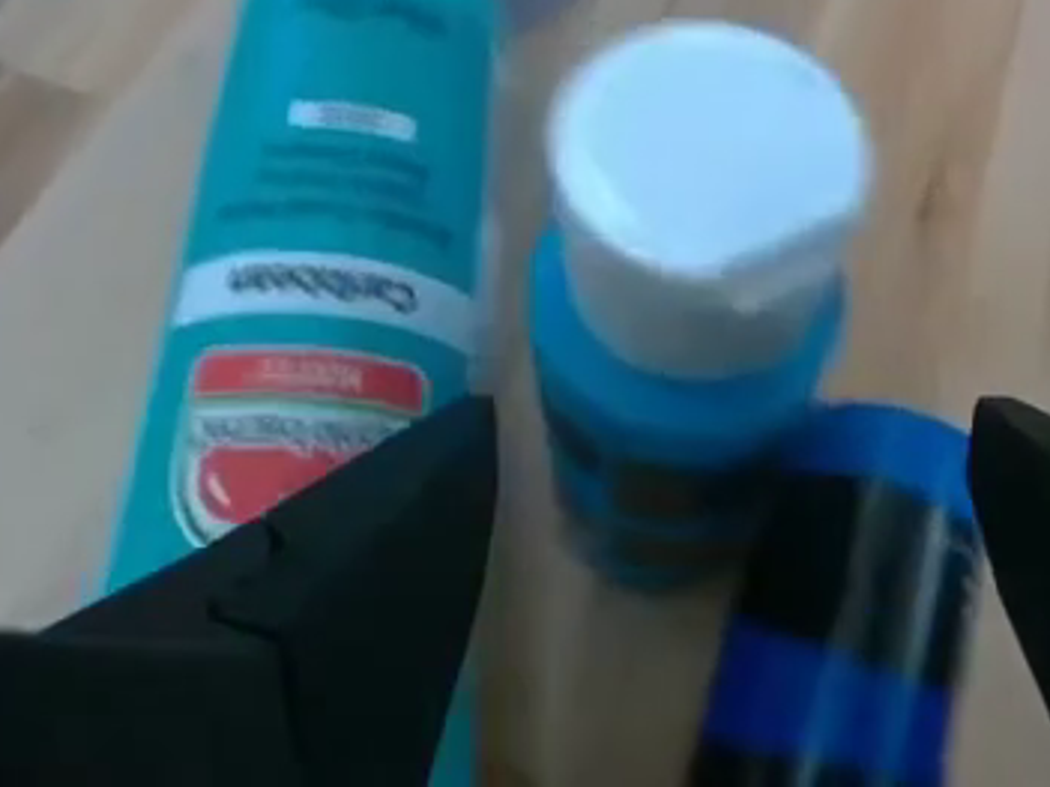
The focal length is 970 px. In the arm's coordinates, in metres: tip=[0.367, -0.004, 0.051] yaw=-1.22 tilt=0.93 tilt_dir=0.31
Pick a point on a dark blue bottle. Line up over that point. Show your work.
Dark blue bottle: pixel (836, 605)
Where the gripper would land: (757, 427)
Gap right in the picture ≈ 0.014 m
Gap up in the picture ≈ -0.012 m
Picture right, in the arm's axes = (cos(yaw), sin(yaw)) = (cos(-1.22), sin(-1.22)) = (0.344, -0.939)
Picture up, in the arm's axes = (-sin(yaw), cos(yaw)) = (0.939, 0.344)
Move = gap right · picture right + gap up · picture up = 0.014 · (0.344, -0.939) + (-0.012) · (0.939, 0.344) = (-0.006, -0.017) m
Target = tip + move = (0.367, -0.004) + (-0.006, -0.017) = (0.361, -0.021) m
Distance to move = √((-0.006)² + (-0.017)²) = 0.018 m
Lined up before moving (within 0.02 m)? 0.018 < 0.02, so yes
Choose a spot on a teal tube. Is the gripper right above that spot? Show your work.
Teal tube: pixel (318, 321)
Where the gripper would land: (757, 427)
Gap right in the picture ≈ -0.055 m
Gap up in the picture ≈ 0.018 m
Picture right, in the arm's axes = (cos(yaw), sin(yaw)) = (cos(-1.22), sin(-1.22)) = (0.344, -0.939)
Picture up, in the arm's axes = (-sin(yaw), cos(yaw)) = (0.939, 0.344)
Move = gap right · picture right + gap up · picture up = -0.055 · (0.344, -0.939) + 0.018 · (0.939, 0.344) = (-0.002, 0.058) m
Target = tip + move = (0.367, -0.004) + (-0.002, 0.058) = (0.365, 0.054) m
Distance to move = √((-0.002)² + 0.058²) = 0.058 m
Lined up (within 0.02 m)? 0.058 ≥ 0.02, so no
